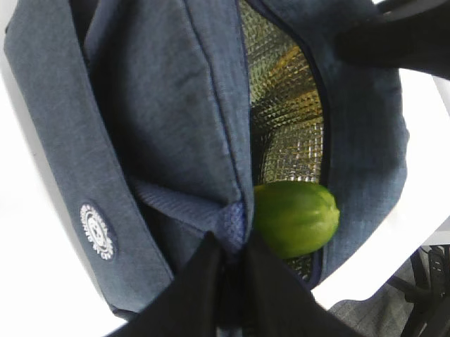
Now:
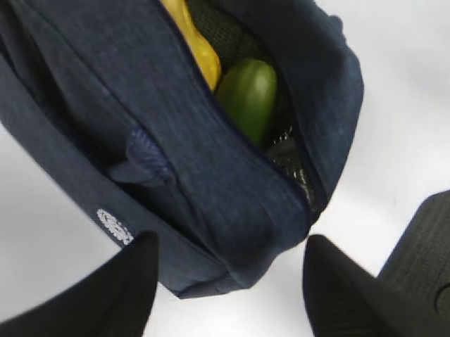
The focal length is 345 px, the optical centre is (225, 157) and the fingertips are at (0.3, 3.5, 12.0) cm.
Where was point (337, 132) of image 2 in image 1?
[359, 223]
